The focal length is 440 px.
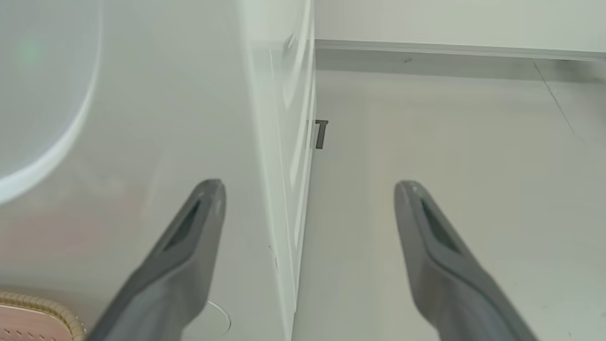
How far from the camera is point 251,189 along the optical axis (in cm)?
27.6

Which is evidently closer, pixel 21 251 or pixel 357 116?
pixel 21 251

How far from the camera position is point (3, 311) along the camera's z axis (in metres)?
0.361

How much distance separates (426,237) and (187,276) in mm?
46

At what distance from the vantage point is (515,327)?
2.78 inches

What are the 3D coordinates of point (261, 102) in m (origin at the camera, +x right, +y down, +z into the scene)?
(-0.023, -0.038, 0.241)

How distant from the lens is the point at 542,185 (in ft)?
2.117

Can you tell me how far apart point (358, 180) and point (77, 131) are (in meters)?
0.459

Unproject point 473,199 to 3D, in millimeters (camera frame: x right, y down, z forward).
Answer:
(240, 40, 627)

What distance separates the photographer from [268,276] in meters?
0.346

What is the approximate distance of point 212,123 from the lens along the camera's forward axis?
0.786 ft

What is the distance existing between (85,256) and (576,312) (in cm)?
51.3

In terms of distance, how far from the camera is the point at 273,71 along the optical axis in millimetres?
267

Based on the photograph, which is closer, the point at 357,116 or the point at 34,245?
the point at 34,245

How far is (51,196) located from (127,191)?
0.057 m

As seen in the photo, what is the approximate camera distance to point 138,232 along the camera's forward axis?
0.316 m

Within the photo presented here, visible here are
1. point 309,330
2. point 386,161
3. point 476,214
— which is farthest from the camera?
point 386,161
